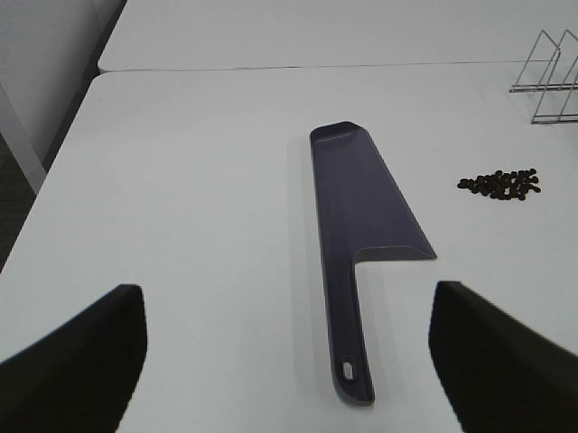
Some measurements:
What depth would a depth sensor at the camera report for the spot at [505, 286]?
42.7 cm.
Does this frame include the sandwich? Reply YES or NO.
NO.
Give a pixel on the dustpan, and its distance along the optical axis in cm.
[361, 198], 50.9 cm
